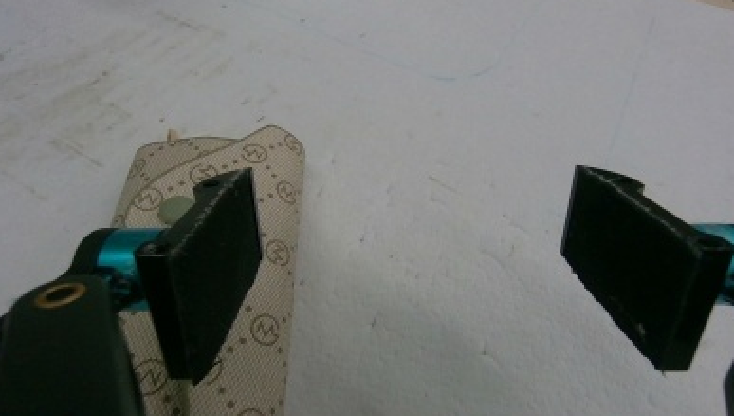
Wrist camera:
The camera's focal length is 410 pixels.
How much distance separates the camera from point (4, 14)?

Point (4, 14) sits about 9.3 inches away.

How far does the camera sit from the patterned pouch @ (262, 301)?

It's roughly 4.5 inches from the lens.

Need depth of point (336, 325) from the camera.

That's 5.4 inches.

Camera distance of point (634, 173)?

Around 7.1 inches.

